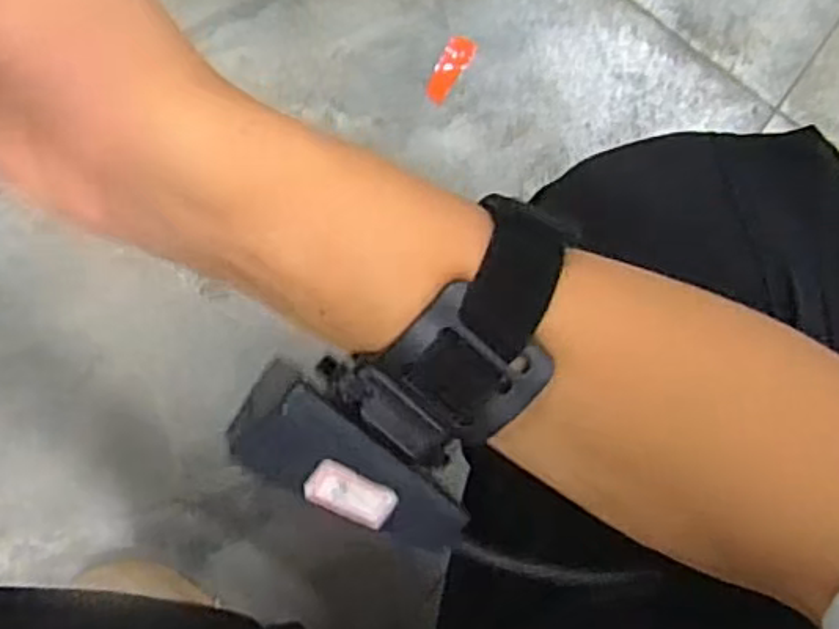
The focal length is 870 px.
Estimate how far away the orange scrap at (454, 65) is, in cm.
63.1
